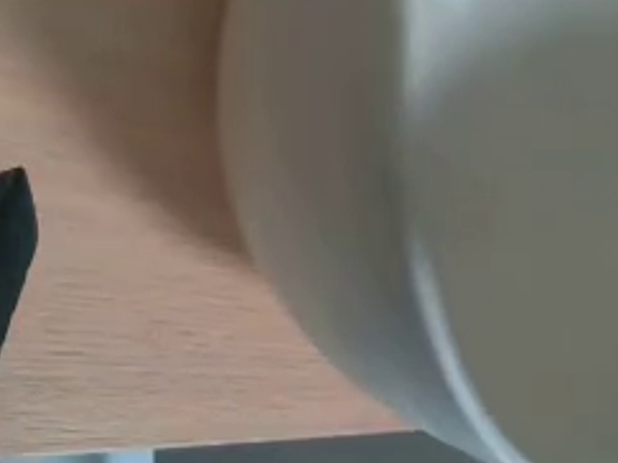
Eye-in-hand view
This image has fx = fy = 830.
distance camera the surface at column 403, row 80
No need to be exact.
10 cm

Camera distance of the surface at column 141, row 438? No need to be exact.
16 cm

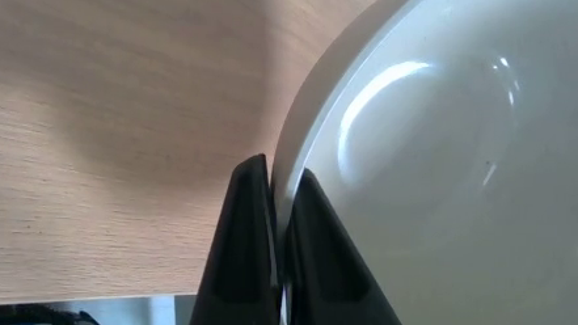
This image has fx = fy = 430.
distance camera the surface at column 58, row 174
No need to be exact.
13 cm

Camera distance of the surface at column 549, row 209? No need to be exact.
16 cm

